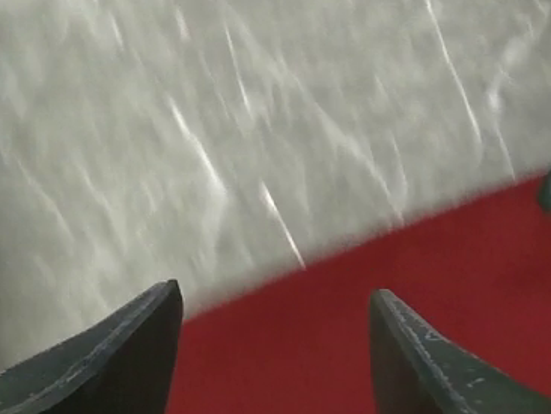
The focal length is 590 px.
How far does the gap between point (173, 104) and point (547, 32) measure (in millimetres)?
369

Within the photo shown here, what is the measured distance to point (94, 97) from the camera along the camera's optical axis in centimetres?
50.6

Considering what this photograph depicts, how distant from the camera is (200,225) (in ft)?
1.515

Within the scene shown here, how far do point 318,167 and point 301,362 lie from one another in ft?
0.529

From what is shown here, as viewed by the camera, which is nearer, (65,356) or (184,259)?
(65,356)

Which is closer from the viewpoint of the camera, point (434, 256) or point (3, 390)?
point (3, 390)

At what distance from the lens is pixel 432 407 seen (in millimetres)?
78

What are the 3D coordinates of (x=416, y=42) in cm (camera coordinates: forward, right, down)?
(55.5, 13.3, -15.4)

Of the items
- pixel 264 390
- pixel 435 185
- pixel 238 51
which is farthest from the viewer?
pixel 238 51

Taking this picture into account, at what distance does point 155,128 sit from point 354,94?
0.576 feet

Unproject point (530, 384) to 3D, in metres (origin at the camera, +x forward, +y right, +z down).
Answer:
(0.420, 0.187, 0.130)

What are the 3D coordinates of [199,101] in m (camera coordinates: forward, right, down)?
(0.510, -0.065, -0.090)

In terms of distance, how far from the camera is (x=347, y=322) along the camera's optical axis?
0.432m

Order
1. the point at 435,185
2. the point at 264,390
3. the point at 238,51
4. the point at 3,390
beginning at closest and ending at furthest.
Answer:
the point at 3,390 → the point at 264,390 → the point at 435,185 → the point at 238,51

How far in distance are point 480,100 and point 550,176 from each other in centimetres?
24.6

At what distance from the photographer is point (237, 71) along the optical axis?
526 mm

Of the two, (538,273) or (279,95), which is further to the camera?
(279,95)

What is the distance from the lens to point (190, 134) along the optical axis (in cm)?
49.6

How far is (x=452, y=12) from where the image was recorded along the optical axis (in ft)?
1.883

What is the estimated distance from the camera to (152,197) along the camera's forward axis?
0.469 meters

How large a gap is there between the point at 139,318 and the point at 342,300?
1.104ft

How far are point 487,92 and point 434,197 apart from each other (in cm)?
12.6

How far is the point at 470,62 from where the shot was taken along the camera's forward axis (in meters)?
0.550
